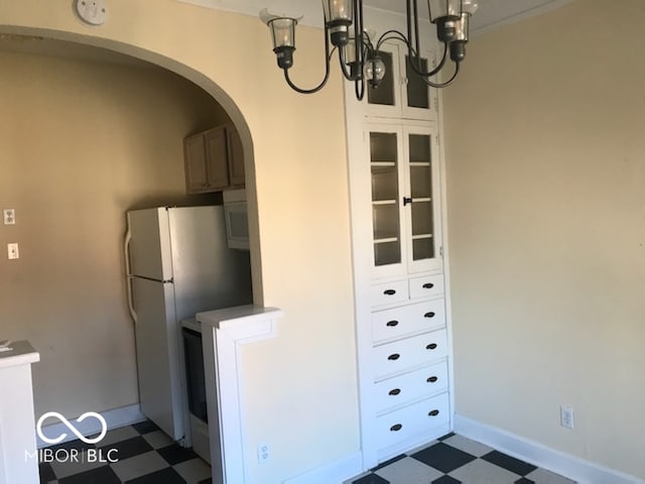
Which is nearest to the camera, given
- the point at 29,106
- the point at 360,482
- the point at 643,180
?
the point at 643,180

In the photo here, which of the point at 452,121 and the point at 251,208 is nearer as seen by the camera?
the point at 251,208

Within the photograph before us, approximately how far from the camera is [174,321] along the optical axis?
3293 millimetres

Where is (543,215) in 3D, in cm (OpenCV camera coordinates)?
(121, -15, 282)

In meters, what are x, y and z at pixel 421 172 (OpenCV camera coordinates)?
(0.63, -0.44, 3.28)

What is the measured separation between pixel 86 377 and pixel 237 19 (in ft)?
8.69

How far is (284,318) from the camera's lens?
2666 mm

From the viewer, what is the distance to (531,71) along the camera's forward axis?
111 inches

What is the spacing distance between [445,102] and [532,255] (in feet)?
3.67

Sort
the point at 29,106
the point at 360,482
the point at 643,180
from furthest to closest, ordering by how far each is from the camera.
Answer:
the point at 29,106 > the point at 360,482 > the point at 643,180

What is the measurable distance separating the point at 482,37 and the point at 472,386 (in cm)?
216

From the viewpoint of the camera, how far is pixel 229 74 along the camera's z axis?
2.47m

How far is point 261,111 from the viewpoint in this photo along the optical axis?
2574 mm

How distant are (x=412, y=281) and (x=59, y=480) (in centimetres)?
239

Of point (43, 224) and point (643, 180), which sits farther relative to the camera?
point (43, 224)

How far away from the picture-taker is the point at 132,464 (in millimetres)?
3137

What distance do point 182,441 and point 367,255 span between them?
1708mm

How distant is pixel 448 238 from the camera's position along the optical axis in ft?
11.0

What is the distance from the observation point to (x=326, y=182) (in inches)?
111

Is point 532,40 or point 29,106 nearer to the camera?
point 532,40

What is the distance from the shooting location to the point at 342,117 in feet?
9.41

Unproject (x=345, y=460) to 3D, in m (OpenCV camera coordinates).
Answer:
(0.13, 1.23, 2.90)

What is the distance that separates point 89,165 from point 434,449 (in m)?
2.99
